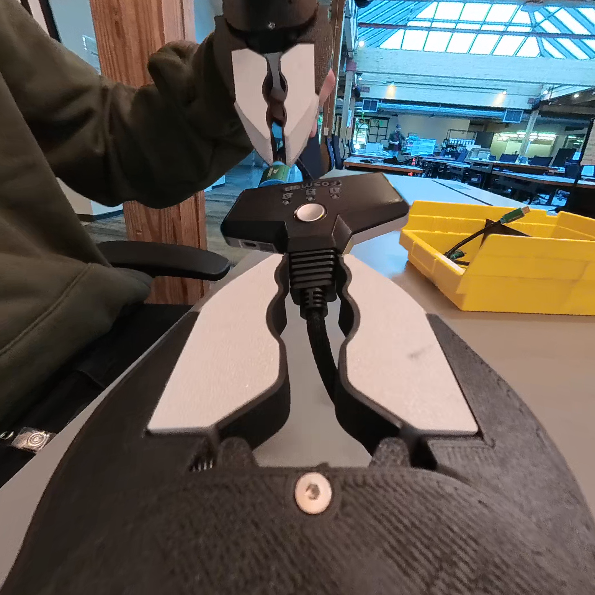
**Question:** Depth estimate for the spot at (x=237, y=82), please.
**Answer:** 8.8 inches.

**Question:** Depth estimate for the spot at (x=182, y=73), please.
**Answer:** 11.7 inches.

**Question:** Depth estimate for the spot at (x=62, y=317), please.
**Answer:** 9.4 inches.

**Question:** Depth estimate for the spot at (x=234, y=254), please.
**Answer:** 98.3 inches.

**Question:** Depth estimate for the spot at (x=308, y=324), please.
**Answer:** 4.9 inches.

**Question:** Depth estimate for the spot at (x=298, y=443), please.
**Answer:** 8.0 inches.

